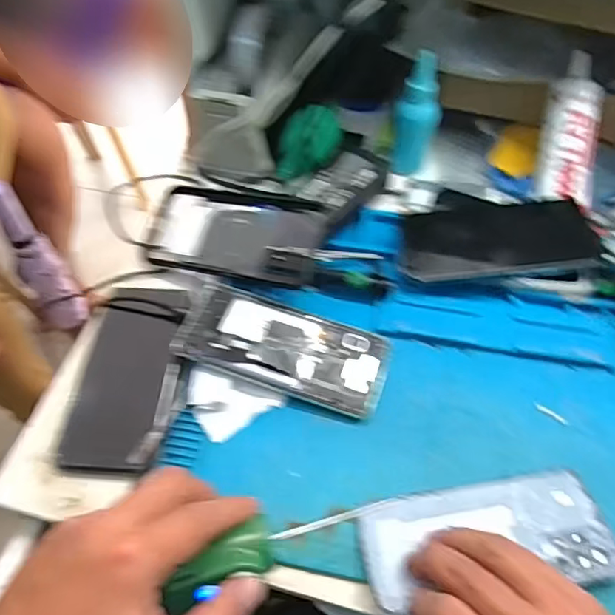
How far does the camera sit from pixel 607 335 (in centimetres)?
44.2

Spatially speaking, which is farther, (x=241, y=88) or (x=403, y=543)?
(x=241, y=88)

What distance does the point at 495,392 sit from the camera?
0.42 m

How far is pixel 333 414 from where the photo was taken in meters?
0.41

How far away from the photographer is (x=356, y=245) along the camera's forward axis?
50.5 centimetres

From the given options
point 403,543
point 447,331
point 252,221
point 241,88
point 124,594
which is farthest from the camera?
point 241,88

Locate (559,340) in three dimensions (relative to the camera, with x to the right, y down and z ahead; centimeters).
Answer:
(20.3, 2.7, 44.2)

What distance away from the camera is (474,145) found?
563mm

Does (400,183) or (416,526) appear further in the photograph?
(400,183)

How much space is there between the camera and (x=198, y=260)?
0.50 m

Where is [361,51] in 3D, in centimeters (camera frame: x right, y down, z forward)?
(6.2, -29.4, 63.0)

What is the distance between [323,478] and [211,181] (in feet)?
1.05

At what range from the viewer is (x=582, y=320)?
1.484 feet

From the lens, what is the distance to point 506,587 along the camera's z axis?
281 millimetres

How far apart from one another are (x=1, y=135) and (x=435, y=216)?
2.160 feet

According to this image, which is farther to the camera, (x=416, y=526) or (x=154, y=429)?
(x=154, y=429)

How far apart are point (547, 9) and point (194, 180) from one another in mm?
378

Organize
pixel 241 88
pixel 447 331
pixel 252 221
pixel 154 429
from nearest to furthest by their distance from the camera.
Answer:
pixel 154 429 → pixel 447 331 → pixel 252 221 → pixel 241 88

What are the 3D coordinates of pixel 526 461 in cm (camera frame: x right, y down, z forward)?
(15.4, 10.9, 38.7)

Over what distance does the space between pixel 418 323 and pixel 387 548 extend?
179 mm

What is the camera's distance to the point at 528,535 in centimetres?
35.4

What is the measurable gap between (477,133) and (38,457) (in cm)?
49.8

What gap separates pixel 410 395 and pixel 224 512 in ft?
0.57
